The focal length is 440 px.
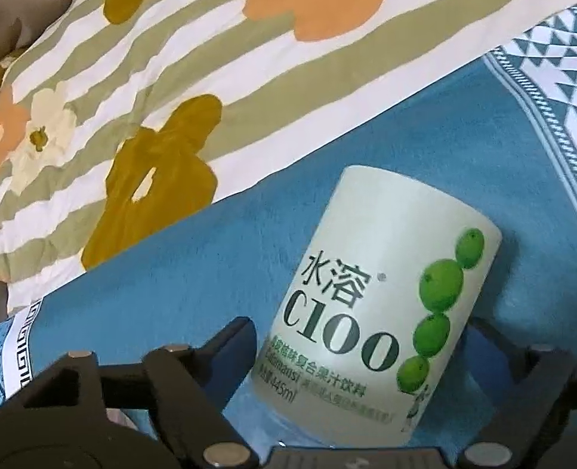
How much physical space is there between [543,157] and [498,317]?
0.070 metres

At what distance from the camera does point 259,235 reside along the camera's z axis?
0.751 feet

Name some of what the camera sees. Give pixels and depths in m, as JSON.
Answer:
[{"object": "blue cloth", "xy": [558, 271], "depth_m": 0.149}]

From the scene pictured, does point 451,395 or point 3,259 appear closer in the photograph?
point 451,395

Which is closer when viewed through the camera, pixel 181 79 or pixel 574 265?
pixel 574 265

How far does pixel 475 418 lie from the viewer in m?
0.150

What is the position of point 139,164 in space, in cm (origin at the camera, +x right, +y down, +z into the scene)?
(-21.1, -9.5, 59.7)

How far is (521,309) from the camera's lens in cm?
15.3

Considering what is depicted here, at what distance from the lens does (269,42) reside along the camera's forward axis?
0.529m

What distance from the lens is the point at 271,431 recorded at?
0.619 feet

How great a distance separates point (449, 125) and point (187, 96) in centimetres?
46.9

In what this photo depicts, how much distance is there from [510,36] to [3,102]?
1.165 metres

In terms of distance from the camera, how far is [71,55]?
821 millimetres

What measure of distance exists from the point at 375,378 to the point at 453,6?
430 millimetres

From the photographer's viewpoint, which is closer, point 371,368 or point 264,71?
point 371,368

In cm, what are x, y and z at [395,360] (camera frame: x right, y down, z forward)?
(2.8, 3.3, 11.2)

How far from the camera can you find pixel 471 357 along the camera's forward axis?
0.116 meters

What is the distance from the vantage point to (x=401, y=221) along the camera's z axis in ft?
0.371
